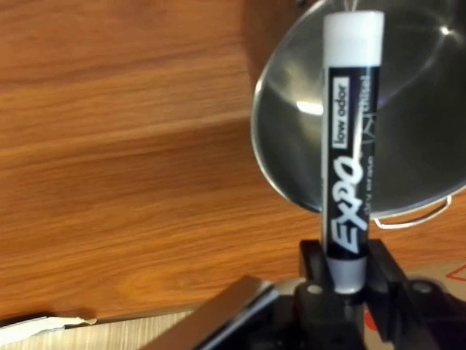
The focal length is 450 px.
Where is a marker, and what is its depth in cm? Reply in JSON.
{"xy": [352, 28], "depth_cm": 12.2}
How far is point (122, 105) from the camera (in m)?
0.193
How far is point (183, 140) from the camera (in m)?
0.212
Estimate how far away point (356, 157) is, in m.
0.137
